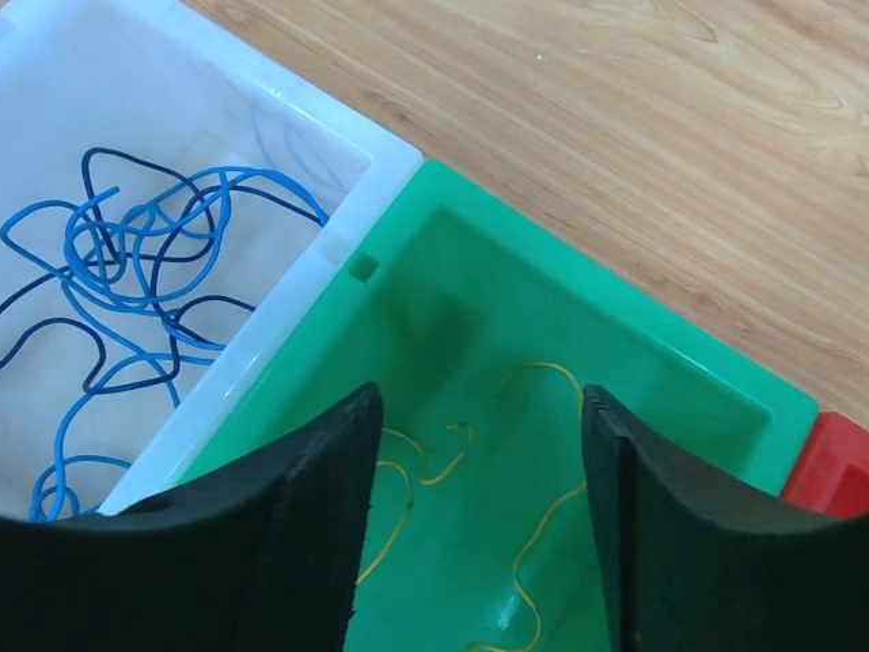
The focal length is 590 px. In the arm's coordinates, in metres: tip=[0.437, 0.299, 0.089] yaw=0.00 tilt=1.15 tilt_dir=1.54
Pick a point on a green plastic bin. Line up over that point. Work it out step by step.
Green plastic bin: pixel (462, 298)
Where the gripper would land: (478, 427)
Error right in the image ≈ -0.007 m
Error up in the image ≈ 0.045 m
Image right, in the arm's axes = (cos(yaw), sin(yaw)) = (cos(0.00), sin(0.00)) = (1.000, 0.000)
Image up, in the arm's axes = (-sin(yaw), cos(yaw)) = (0.000, 1.000)
Move = error right × image right + error up × image up = -0.007 × (1.000, 0.000) + 0.045 × (0.000, 1.000) = (-0.007, 0.045) m
New position = tip + move = (0.437, 0.299) + (-0.007, 0.045) = (0.430, 0.344) m
Length of the move = √((-0.007)² + 0.045²) = 0.046 m
Lined up already (within 0.02 m)? 0.046 ≥ 0.02, so no
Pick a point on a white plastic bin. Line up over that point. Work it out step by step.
White plastic bin: pixel (82, 74)
Where the gripper would land: (478, 427)
Error right in the image ≈ -0.122 m
Error up in the image ≈ 0.097 m
Image right, in the arm's axes = (cos(yaw), sin(yaw)) = (cos(0.00), sin(0.00)) = (1.000, 0.000)
Image up, in the arm's axes = (-sin(yaw), cos(yaw)) = (0.000, 1.000)
Move = error right × image right + error up × image up = -0.122 × (1.000, 0.000) + 0.097 × (0.000, 1.000) = (-0.122, 0.097) m
New position = tip + move = (0.437, 0.299) + (-0.122, 0.097) = (0.315, 0.396) m
Length of the move = √((-0.122)² + 0.097²) = 0.156 m
Lined up already (within 0.02 m)? 0.156 ≥ 0.02, so no
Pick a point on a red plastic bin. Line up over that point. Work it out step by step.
Red plastic bin: pixel (853, 474)
Where the gripper would land: (478, 427)
Error right in the image ≈ 0.092 m
Error up in the image ≈ -0.018 m
Image right, in the arm's axes = (cos(yaw), sin(yaw)) = (cos(0.00), sin(0.00)) = (1.000, 0.000)
Image up, in the arm's axes = (-sin(yaw), cos(yaw)) = (0.000, 1.000)
Move = error right × image right + error up × image up = 0.092 × (1.000, 0.000) + (-0.018) × (0.000, 1.000) = (0.092, -0.018) m
New position = tip + move = (0.437, 0.299) + (0.092, -0.018) = (0.529, 0.281) m
Length of the move = √(0.092² + (-0.018)²) = 0.094 m
Lined up already (within 0.02 m)? 0.094 ≥ 0.02, so no
